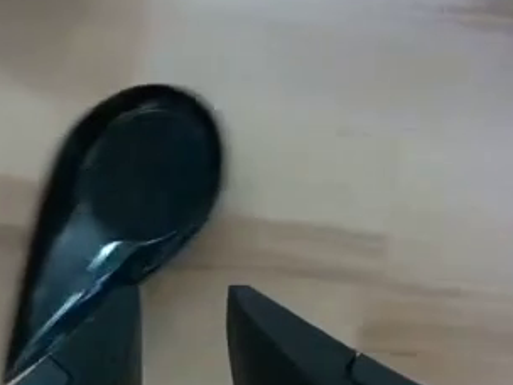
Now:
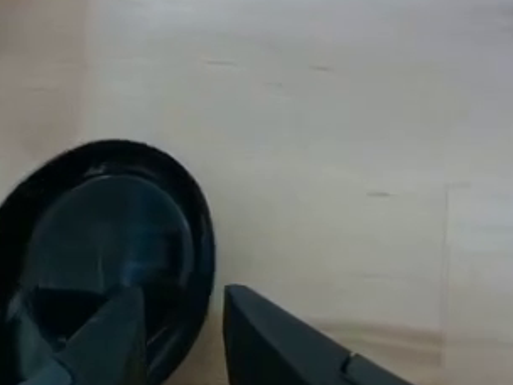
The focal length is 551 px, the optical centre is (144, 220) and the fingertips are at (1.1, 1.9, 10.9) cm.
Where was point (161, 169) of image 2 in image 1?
[189, 109]
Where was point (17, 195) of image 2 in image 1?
[84, 124]
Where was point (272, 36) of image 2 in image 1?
[275, 18]
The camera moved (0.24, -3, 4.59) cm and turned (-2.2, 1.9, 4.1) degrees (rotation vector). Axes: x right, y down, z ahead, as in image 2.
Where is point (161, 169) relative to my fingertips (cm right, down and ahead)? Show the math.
In image 1: (189, 109)
Lens distortion: small
With the camera's turn undone = (189, 109) rotated by (2.2, -1.9, -4.1) degrees = (162, 85)
Disparity in y = 85 − 169 = -84 px
Pixels from centre = 85 − 220 = -135 px
Depth = (focal length × move down − pixels from centre × move ahead) / disparity = (551 × (-3) − (-135) × 4.59) / (-84) = (-1653 − (-619.65)) / (-84) = -1033.35 / (-84) = 12.3 cm
Right of the camera = (x − centre x) × depth / focal length = (161 − 144) × 12.3 / 551 = 0.4 cm
Down from the camera = (y − centre y) × depth / focal length = (169 − 220) × 12.3 / 551 = -1.1 cm
Offset = (right, down, depth) − fingertips = (0.4, -1.1, 12.3) − (1.1, 1.9, 10.9) = (-0.7, -3.0, 1.4) cm
Between the fingers? no
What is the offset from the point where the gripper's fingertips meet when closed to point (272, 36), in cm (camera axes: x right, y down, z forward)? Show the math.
In image 1: (275, 18)
Lens distortion: small
With the camera's turn undone = (275, 18) rotated by (2.2, -1.9, -4.1) degrees = (242, -13)
Disparity in y = -13 − 36 = -49 px
Pixels from centre = -13 − 220 = -233 px
Depth = (focal length × move down − pixels from centre × move ahead) / disparity = (551 × (-3) − (-233) × 4.59) / (-49) = (-1653 − (-1069.47)) / (-49) = -583.53 / (-49) = 11.9 cm
Right of the camera = (x − centre x) × depth / focal length = (272 − 144) × 11.9 / 551 = 2.8 cm
Down from the camera = (y − centre y) × depth / focal length = (36 − 220) × 11.9 / 551 = -4.0 cm
Offset = (right, down, depth) − fingertips = (2.8, -4.0, 11.9) − (1.1, 1.9, 10.9) = (1.7, -5.9, 1.0) cm
Between the fingers? no
